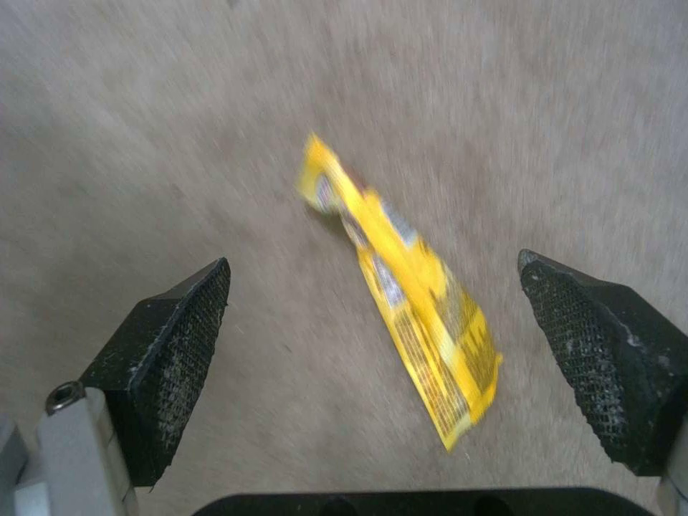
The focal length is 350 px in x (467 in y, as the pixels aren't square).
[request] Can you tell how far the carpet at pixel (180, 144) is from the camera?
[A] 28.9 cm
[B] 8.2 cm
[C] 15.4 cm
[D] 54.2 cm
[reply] [A] 28.9 cm
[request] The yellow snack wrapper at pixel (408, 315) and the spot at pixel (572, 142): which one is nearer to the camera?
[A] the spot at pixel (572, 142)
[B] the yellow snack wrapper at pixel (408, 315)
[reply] [B] the yellow snack wrapper at pixel (408, 315)
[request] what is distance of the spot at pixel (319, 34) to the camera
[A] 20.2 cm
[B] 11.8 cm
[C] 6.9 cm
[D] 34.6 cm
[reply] [D] 34.6 cm
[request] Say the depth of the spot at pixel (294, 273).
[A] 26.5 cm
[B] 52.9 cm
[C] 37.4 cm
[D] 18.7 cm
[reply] [A] 26.5 cm
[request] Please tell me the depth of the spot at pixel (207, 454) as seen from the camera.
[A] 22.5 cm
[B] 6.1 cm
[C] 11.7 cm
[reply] [A] 22.5 cm
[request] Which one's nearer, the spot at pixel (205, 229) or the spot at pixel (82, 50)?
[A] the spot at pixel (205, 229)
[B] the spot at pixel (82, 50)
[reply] [A] the spot at pixel (205, 229)
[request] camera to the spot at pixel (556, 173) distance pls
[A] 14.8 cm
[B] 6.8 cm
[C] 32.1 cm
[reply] [C] 32.1 cm
